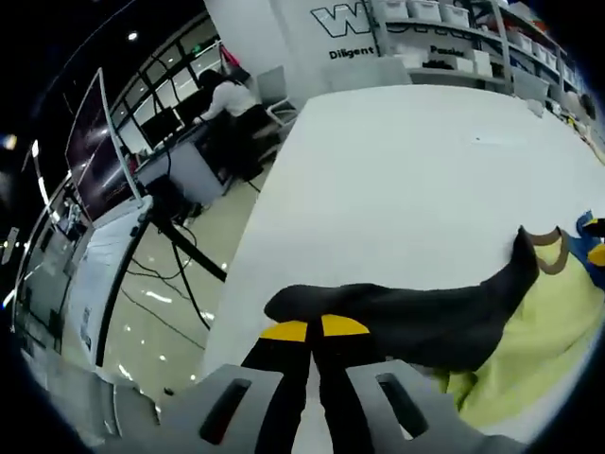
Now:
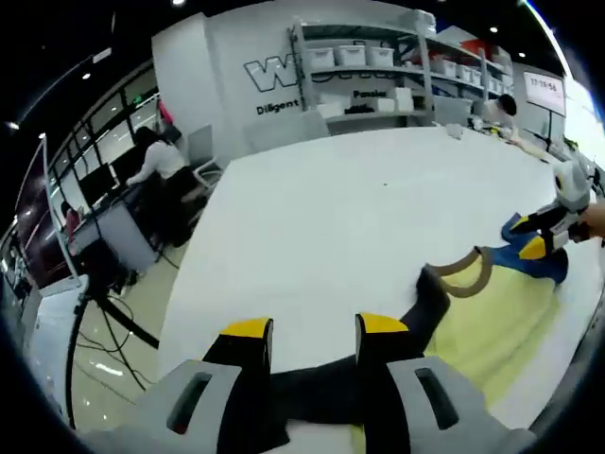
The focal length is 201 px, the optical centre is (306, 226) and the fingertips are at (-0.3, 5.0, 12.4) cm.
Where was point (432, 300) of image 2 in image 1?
[523, 266]
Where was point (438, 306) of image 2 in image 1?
[527, 274]
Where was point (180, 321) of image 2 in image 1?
[252, 254]
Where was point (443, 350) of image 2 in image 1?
[526, 320]
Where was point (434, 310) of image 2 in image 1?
[524, 277]
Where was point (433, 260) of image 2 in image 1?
[525, 226]
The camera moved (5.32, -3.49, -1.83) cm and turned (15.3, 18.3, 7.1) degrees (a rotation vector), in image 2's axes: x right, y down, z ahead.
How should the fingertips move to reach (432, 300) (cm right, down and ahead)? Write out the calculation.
Same point in image 1: (523, 266)
Lens distortion: too large to triangulate
Depth: about 18.6 cm
Right of the camera: about 14.4 cm
Down from the camera: about 8.5 cm
From the fingertips = (right, down, depth) - fingertips = (14.4, 8.5, 18.6) - (-0.3, 5.0, 12.4) = (14.7, 3.5, 6.2) cm
Is that point where the fingertips would close? no
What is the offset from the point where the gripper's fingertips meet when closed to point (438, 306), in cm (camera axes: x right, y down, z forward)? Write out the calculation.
Same point in image 1: (527, 274)
Lens distortion: too large to triangulate
Depth: about 17.4 cm
Right of the camera: about 14.5 cm
Down from the camera: about 8.9 cm
From the fingertips = (right, down, depth) - fingertips = (14.5, 8.9, 17.4) - (-0.3, 5.0, 12.4) = (14.8, 3.9, 5.0) cm
Is that point where the fingertips would close? no
